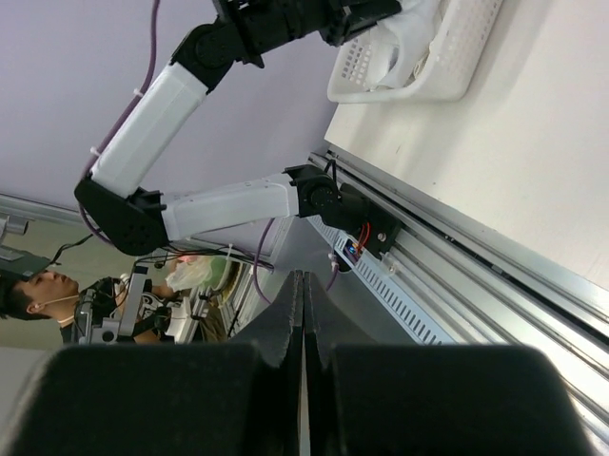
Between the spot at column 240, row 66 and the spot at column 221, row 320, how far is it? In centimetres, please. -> around 77.8cm
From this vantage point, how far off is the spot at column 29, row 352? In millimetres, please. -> around 2388mm
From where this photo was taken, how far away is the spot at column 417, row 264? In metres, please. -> around 0.517m
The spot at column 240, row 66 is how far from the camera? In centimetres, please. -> around 75.8cm
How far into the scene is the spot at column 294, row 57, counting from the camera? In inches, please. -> around 31.0in
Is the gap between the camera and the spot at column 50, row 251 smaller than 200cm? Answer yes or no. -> yes
